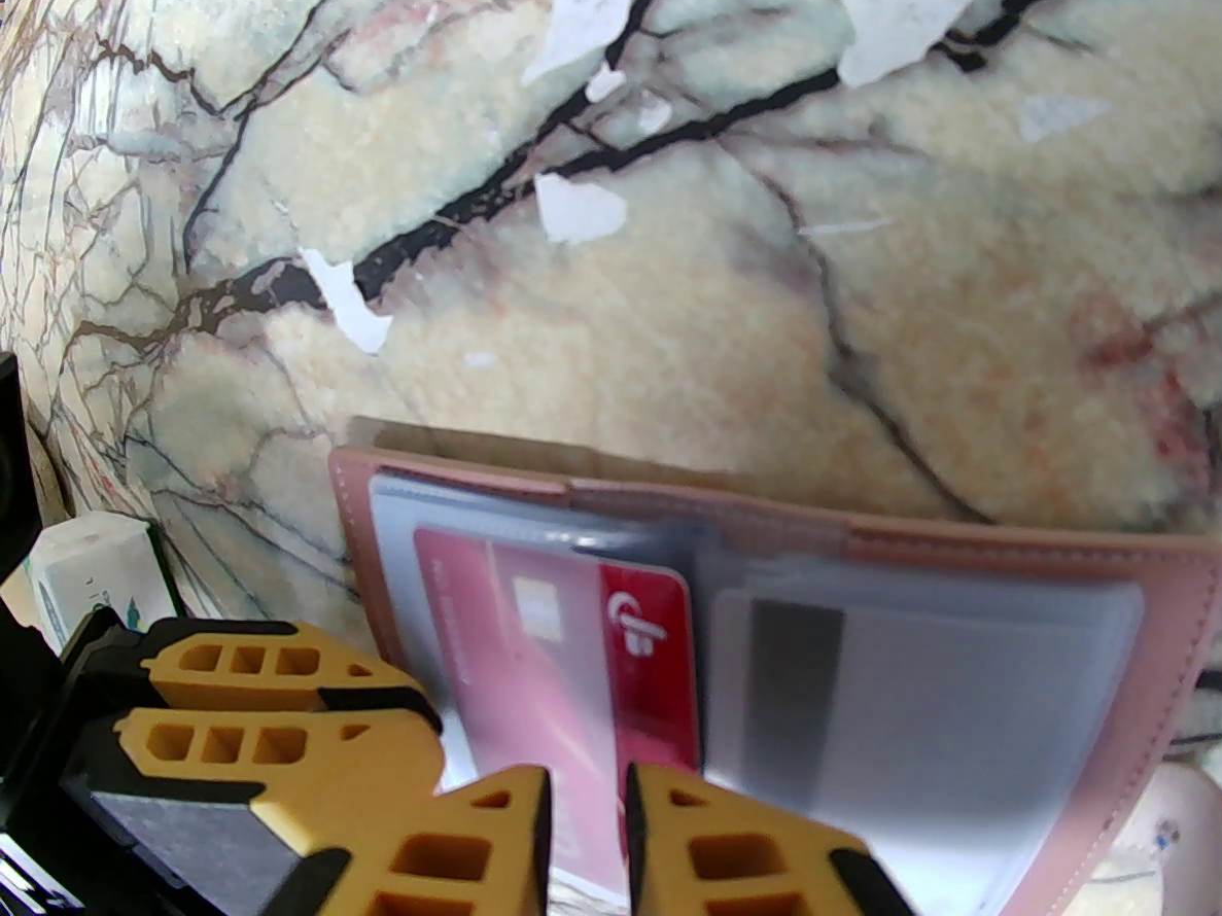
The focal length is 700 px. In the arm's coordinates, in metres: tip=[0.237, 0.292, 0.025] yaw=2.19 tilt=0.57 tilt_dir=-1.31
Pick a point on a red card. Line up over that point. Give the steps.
Red card: pixel (643, 644)
Spot straight below the gripper: (662, 676)
Gap right in the picture ≈ -0.004 m
Gap up in the picture ≈ 0.005 m
Picture right, in the arm's axes = (cos(yaw), sin(yaw)) = (cos(2.19), sin(2.19)) = (-0.580, 0.814)
Picture up, in the arm's axes = (-sin(yaw), cos(yaw)) = (-0.814, -0.580)
Move = gap right × picture right + gap up × picture up = -0.004 × (-0.580, 0.814) + 0.005 × (-0.814, -0.580) = (-0.002, -0.006) m
New position = tip + move = (0.237, 0.292) + (-0.002, -0.006) = (0.235, 0.286) m
Length of the move = √((-0.002)² + (-0.006)²) = 0.006 m
Lined up to begin with (within 0.02 m)? 0.006 < 0.02, so yes
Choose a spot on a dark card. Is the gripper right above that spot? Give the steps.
Dark card: pixel (798, 675)
Spot straight below the gripper: (662, 676)
Gap right in the picture ≈ 0.021 m
Gap up in the picture ≈ 0.006 m
Picture right, in the arm's axes = (cos(yaw), sin(yaw)) = (cos(2.19), sin(2.19)) = (-0.580, 0.814)
Picture up, in the arm's axes = (-sin(yaw), cos(yaw)) = (-0.814, -0.580)
Move = gap right × picture right + gap up × picture up = 0.021 × (-0.580, 0.814) + 0.006 × (-0.814, -0.580) = (-0.017, 0.014) m
New position = tip + move = (0.237, 0.292) + (-0.017, 0.014) = (0.220, 0.306) m
Length of the move = √((-0.017)² + 0.014²) = 0.022 m
Lined up (within 0.02 m)? 0.022 ≥ 0.02, so no
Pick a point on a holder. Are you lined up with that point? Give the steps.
Holder: pixel (1030, 554)
Spot straight below the gripper: (662, 676)
Gap right in the picture ≈ 0.049 m
Gap up in the picture ≈ 0.031 m
Picture right, in the arm's axes = (cos(yaw), sin(yaw)) = (cos(2.19), sin(2.19)) = (-0.580, 0.814)
Picture up, in the arm's axes = (-sin(yaw), cos(yaw)) = (-0.814, -0.580)
Move = gap right × picture right + gap up × picture up = 0.049 × (-0.580, 0.814) + 0.031 × (-0.814, -0.580) = (-0.054, 0.022) m
New position = tip + move = (0.237, 0.292) + (-0.054, 0.022) = (0.183, 0.314) m
Length of the move = √((-0.054)² + 0.022²) = 0.058 m
Lined up (within 0.02 m)? 0.058 ≥ 0.02, so no
